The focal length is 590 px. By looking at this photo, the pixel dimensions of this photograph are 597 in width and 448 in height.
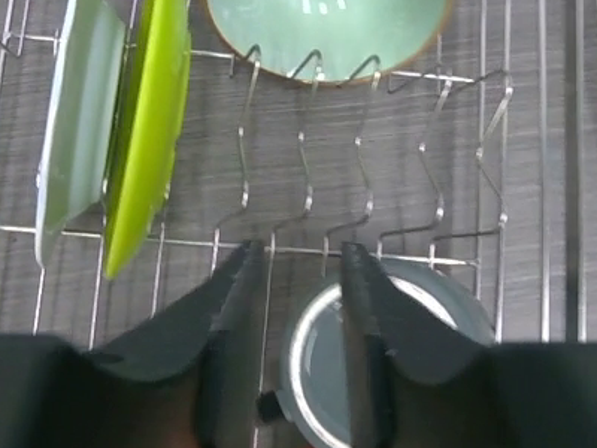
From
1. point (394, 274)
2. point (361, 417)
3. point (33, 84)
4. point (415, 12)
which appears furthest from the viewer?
point (33, 84)

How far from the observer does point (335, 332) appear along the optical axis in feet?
0.79

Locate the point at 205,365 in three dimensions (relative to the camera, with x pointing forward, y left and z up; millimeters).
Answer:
(75, 12, -18)

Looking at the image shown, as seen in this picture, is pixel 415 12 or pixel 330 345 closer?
pixel 330 345

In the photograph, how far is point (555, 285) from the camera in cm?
35.7

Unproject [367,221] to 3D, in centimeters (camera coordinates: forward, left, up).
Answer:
(35.3, -4.2, 0.2)

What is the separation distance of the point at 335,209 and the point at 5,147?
197 mm

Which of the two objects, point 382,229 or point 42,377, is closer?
point 42,377

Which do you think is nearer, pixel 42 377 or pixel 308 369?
pixel 42 377

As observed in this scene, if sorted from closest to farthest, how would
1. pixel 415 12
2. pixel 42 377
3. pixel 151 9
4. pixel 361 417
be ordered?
1. pixel 42 377
2. pixel 361 417
3. pixel 151 9
4. pixel 415 12

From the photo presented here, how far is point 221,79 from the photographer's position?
354 millimetres

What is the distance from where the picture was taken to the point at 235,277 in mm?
113

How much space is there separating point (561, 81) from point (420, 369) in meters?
0.36

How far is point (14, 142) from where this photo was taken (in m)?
0.34

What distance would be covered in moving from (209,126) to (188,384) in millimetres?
298

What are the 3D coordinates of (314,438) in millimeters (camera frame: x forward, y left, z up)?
(232, -6, -83)

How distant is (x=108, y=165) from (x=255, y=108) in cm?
12.8

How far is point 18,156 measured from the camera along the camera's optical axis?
0.34 metres

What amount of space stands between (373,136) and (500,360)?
1.075ft

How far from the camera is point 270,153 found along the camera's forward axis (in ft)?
1.16

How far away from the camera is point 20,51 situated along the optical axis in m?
0.34

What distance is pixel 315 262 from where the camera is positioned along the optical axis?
349 mm

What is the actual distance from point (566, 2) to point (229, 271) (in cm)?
23.2
